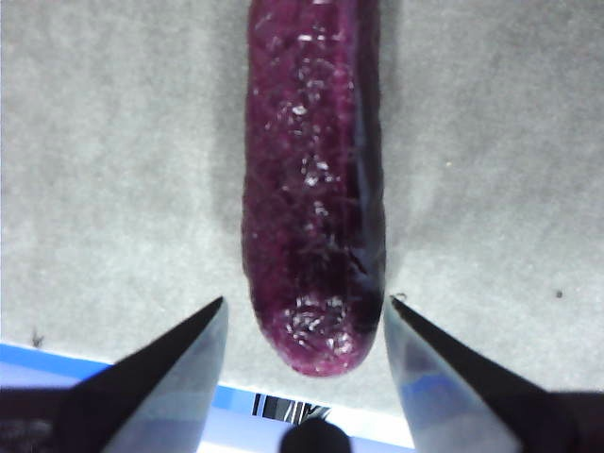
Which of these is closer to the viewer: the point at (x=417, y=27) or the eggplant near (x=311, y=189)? It's the eggplant near (x=311, y=189).
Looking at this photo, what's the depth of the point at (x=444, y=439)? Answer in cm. Maybe 9.1cm.
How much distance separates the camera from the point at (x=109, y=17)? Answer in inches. That's 5.4in.
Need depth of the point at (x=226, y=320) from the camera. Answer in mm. About 126mm from the camera.
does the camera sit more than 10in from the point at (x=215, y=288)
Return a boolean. false
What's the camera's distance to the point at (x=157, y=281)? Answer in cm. 16.7cm or so.
